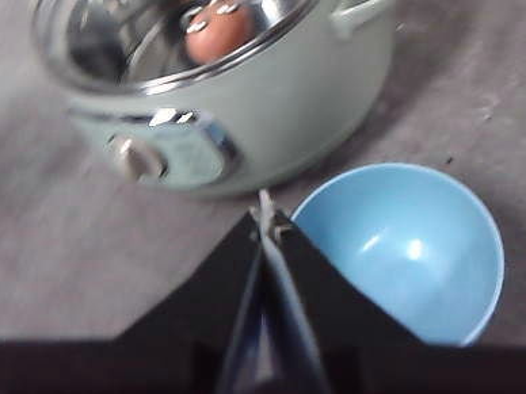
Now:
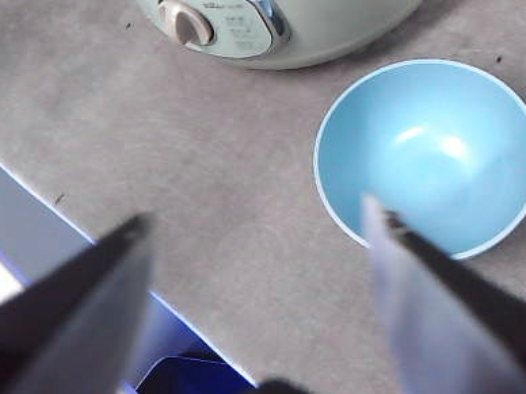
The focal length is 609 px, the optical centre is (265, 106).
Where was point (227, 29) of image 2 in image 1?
[178, 158]
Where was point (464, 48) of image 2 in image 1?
[414, 154]
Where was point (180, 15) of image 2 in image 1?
[131, 150]
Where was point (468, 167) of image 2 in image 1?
[436, 269]
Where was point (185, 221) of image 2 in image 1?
hidden
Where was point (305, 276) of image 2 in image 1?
out of view
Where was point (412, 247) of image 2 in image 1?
on the gripper
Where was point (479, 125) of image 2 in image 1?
[438, 225]
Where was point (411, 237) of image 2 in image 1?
on the gripper
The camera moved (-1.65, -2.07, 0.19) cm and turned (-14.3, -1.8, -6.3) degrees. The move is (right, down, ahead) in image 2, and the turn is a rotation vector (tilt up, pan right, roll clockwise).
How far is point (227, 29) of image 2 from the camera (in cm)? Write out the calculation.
Same point in image 1: (178, 158)
Lens distortion: small
Without the rotation = (178, 158) rotated by (14.3, 1.8, 6.3) degrees = (200, -4)
Parallax in y = -4 − 29 = -33 px
Pixels from centre = -4 − 106 = -110 px
Depth = (focal length × move down − pixels from centre × move ahead) / parallax = (609 × (-2.07) − (-110) × 0.19) / (-33) = (-1260.63 − (-20.9)) / (-33) = -1239.73 / (-33) = 37.6 cm
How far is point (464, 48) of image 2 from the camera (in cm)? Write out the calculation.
Same point in image 1: (414, 154)
Lens distortion: small
Without the rotation = (414, 154) rotated by (14.3, 1.8, 6.3) degrees = (438, 19)
Parallax in y = 19 − 48 = -29 px
Pixels from centre = 19 − 106 = -87 px
Depth = (focal length × move down − pixels from centre × move ahead) / parallax = (609 × (-2.07) − (-87) × 0.19) / (-29) = (-1260.63 − (-16.53)) / (-29) = -1244.1 / (-29) = 42.9 cm
